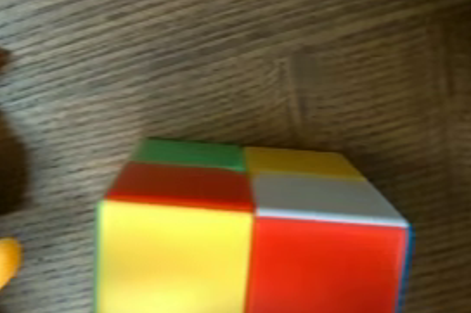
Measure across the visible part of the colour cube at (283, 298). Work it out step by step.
Actual size ≈ 4.9 cm
Opposite edges: (96, 298), (399, 298)
Size in the image = 399 - 96 = 303 px
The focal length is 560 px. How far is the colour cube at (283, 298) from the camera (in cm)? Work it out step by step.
Distance from the camera = focal length · actual size / size in the image = 560 · 4.9 / 303 = 9.1 cm
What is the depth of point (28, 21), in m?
0.13
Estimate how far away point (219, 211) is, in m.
0.09
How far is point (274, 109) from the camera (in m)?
0.14
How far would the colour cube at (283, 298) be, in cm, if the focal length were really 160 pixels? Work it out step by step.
Distance from the camera = focal length · actual size / size in the image = 160 · 4.9 / 303 = 2.6 cm
